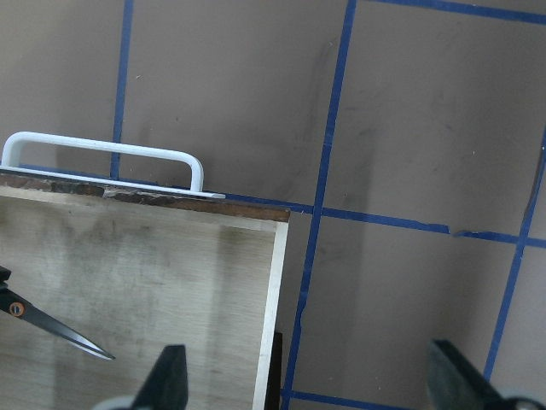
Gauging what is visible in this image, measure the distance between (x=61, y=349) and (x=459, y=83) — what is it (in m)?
0.478

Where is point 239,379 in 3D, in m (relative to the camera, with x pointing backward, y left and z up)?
(-0.362, 0.032, -0.158)

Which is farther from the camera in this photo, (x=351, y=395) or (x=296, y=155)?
(x=351, y=395)

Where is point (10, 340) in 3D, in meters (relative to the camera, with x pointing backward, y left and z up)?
(-0.366, 0.245, -0.124)

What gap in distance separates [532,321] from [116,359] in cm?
45.8

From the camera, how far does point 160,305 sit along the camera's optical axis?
1.179 feet

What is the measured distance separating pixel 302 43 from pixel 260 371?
1.080ft

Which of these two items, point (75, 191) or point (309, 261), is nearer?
point (75, 191)

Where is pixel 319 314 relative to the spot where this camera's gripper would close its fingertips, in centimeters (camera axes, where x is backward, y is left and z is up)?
(-31.4, -4.2, -7.1)

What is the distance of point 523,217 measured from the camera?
0.442 m

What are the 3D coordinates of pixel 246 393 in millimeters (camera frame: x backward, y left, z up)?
(-363, 26, -171)

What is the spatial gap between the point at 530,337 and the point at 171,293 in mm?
416

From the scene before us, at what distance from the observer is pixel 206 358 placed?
1.185 feet

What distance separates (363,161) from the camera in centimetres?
44.2

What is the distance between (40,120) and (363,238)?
39.8 centimetres

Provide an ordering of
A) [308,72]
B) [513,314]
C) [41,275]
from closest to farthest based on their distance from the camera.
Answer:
[41,275]
[308,72]
[513,314]

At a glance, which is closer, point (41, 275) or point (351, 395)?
point (41, 275)

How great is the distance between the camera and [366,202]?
44.9 cm

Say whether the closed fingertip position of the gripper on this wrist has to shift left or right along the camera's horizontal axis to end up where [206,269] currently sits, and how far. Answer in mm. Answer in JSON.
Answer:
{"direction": "left", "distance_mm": 74}

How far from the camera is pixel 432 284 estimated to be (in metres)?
0.460

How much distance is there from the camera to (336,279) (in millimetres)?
466

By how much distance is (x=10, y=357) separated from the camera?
1.206 feet

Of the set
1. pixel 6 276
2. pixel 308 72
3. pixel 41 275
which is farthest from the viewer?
pixel 308 72

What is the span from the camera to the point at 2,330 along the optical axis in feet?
1.200

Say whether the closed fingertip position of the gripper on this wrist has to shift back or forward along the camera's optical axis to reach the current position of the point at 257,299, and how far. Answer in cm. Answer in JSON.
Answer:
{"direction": "forward", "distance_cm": 19.7}

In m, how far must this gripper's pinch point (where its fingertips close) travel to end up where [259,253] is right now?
0.197

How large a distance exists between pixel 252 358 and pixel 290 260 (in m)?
0.135
